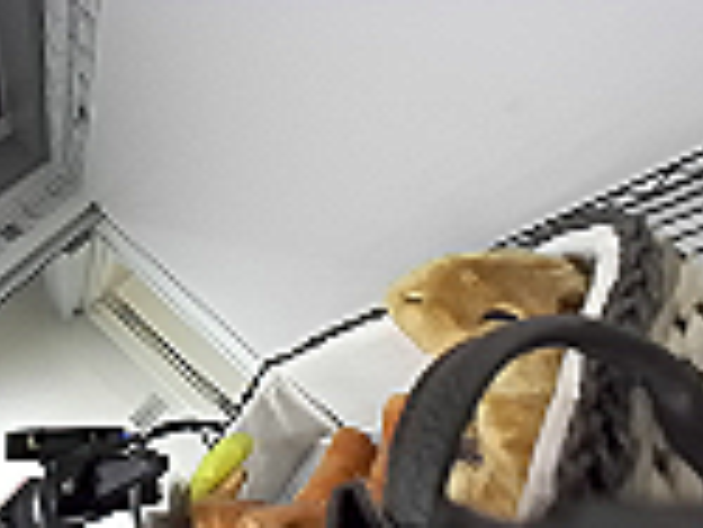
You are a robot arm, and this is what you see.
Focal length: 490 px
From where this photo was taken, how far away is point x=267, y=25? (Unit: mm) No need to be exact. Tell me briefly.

The distance between the lens and point x=267, y=25 is 676mm.

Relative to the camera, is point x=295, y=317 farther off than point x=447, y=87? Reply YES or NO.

YES

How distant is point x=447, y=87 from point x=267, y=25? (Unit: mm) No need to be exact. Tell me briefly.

The actual distance between point x=267, y=25 and point x=447, y=87 is close to 271mm.

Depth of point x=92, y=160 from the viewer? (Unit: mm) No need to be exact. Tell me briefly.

From the lens, point x=92, y=160 is about 1154mm away.

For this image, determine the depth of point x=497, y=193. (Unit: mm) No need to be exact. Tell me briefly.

The camera is separated from point x=497, y=193 by 662mm.

